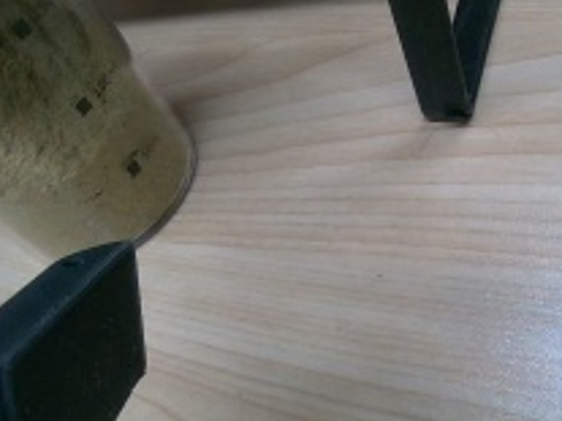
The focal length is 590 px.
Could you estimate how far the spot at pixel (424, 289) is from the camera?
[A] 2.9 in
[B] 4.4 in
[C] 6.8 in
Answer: [B]
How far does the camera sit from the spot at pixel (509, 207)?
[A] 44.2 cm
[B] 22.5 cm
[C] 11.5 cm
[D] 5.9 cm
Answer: [C]
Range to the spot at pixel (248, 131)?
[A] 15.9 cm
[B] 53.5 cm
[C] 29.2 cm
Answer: [A]
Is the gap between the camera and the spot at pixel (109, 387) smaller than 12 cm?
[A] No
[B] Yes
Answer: [B]
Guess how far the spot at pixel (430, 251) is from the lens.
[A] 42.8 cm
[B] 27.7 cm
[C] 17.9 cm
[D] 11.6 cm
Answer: [D]
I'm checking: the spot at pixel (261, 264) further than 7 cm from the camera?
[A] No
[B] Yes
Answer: [B]
